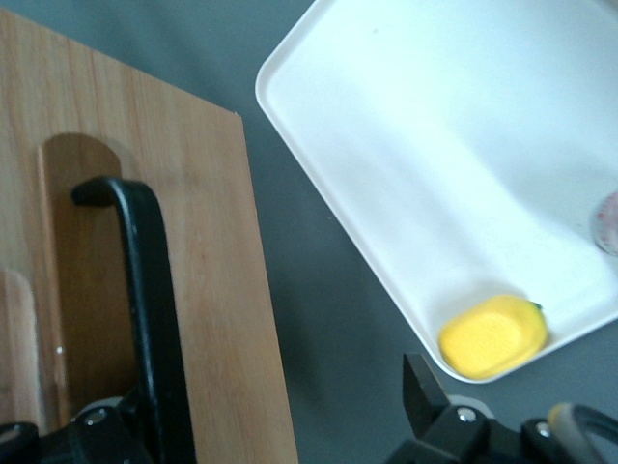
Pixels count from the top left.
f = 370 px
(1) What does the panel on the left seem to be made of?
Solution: It seems to be made of wood.
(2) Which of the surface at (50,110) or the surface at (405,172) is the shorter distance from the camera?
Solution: surface at (50,110)
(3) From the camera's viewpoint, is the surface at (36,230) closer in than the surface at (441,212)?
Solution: Yep.
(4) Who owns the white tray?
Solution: Can't tell from the photo.
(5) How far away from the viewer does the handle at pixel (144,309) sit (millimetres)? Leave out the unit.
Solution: 116
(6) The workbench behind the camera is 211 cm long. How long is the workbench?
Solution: The workbench is 211 cm long.
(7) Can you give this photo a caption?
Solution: A yellow object sits in a white tray beside a wooden panel with a black handle.
